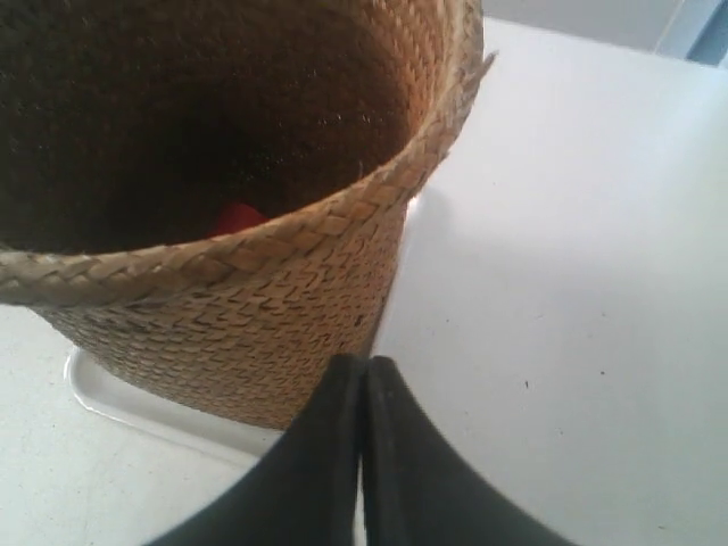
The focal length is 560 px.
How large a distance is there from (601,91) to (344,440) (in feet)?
1.943

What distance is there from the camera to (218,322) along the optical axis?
0.212 meters

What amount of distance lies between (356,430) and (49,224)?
30.9 cm

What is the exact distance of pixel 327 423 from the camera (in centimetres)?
8.7

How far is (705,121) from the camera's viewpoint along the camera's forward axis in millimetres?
563

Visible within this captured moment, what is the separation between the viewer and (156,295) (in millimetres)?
154

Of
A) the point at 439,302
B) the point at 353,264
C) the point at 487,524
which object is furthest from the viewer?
the point at 439,302

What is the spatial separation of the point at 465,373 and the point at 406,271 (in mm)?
95

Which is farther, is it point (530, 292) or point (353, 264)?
point (530, 292)

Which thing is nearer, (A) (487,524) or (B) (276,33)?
(A) (487,524)

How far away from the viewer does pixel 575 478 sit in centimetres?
36.9

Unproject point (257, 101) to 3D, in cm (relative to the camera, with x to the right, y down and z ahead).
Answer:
(-7.7, -10.8, 41.3)

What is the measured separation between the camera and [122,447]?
0.371 metres

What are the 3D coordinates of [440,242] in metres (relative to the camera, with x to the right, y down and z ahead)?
(0.066, -0.005, 0.471)

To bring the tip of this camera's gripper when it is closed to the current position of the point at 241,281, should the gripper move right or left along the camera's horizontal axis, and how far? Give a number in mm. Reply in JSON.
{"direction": "left", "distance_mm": 34}

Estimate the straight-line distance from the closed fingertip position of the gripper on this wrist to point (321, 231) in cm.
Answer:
5.7

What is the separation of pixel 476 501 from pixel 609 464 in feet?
1.180

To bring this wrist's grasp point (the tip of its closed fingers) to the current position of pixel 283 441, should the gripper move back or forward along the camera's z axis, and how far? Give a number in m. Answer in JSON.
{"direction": "back", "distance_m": 0.038}

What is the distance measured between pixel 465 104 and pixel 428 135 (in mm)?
21

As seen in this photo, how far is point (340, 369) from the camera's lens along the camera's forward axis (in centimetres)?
10.7

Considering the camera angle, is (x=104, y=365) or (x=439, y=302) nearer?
(x=104, y=365)

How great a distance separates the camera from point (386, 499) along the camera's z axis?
0.225 feet

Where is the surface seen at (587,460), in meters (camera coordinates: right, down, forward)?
(0.150, 0.141, 0.376)

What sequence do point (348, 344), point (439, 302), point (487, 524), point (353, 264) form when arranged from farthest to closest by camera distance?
point (439, 302), point (348, 344), point (353, 264), point (487, 524)

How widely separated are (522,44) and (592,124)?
0.437ft

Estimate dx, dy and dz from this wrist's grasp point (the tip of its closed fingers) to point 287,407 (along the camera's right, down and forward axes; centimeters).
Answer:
(-4.4, 6.2, 21.2)

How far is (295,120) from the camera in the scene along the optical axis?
0.416 metres
